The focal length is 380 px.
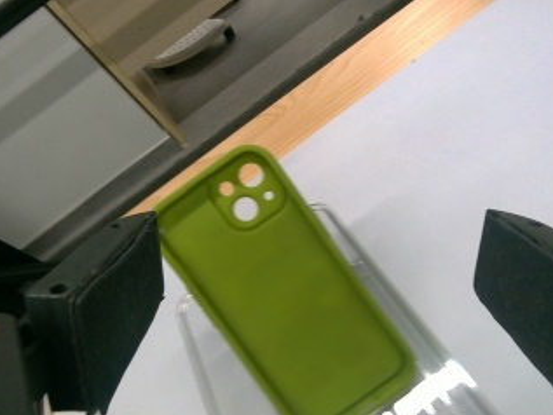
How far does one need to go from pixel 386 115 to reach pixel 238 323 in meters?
0.206

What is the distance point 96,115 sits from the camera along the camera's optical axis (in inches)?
48.44

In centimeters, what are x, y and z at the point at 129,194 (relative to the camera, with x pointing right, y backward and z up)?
(-55.4, -143.2, 4.9)

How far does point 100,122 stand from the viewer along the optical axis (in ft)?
4.101

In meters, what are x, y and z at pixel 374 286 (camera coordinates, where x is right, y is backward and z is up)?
(0.062, -0.241, -0.051)

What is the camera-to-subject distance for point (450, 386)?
0.646 feet

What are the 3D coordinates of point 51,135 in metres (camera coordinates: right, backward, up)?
(-0.717, -1.201, 0.230)

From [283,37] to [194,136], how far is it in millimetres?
556

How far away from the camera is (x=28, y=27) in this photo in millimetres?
1005

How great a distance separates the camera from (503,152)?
0.830 feet

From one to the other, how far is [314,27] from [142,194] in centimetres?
93.7

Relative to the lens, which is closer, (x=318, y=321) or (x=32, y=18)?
(x=318, y=321)

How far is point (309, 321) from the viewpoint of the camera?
201 millimetres

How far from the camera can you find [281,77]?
142.2cm

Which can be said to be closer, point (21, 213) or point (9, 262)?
point (9, 262)

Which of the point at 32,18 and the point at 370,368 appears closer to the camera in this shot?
the point at 370,368

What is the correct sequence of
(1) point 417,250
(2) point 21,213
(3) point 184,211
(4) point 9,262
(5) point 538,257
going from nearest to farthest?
(5) point 538,257, (3) point 184,211, (1) point 417,250, (4) point 9,262, (2) point 21,213

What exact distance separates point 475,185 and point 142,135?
50.45 inches

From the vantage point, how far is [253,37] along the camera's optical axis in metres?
1.638

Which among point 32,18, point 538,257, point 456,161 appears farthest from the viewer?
point 32,18

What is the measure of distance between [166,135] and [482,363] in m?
1.347

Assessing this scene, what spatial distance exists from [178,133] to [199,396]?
4.207 ft

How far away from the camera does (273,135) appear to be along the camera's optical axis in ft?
1.258
